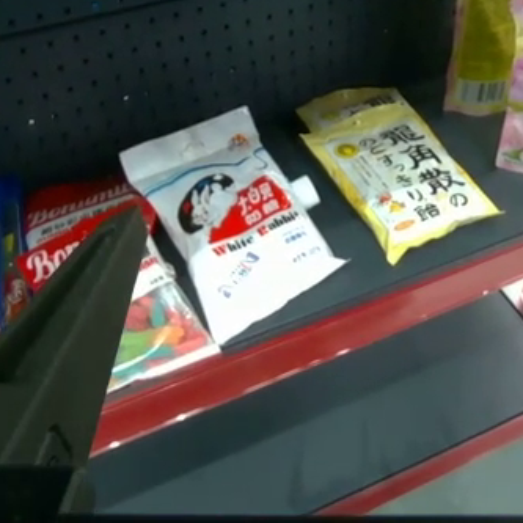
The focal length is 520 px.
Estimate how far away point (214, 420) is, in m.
0.787
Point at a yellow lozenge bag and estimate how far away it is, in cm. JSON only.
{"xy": [405, 184], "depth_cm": 51.8}
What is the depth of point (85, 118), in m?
0.542
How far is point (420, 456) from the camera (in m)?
0.752
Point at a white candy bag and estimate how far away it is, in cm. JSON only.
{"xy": [212, 184], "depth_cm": 49.2}
